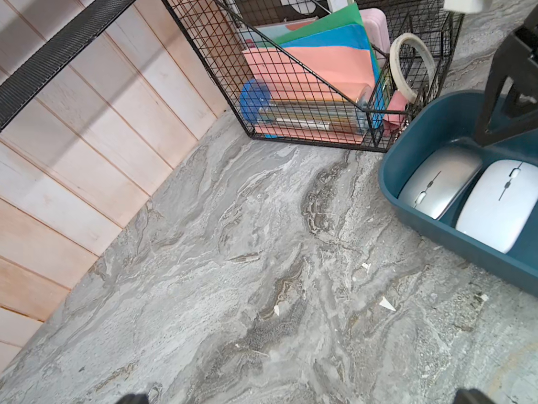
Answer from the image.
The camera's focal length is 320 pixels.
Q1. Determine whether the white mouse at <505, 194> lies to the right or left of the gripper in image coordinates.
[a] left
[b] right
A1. [b] right

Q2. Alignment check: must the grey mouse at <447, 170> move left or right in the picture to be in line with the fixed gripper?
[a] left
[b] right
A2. [a] left

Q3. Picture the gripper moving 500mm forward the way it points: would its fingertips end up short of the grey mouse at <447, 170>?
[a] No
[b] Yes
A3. [a] No

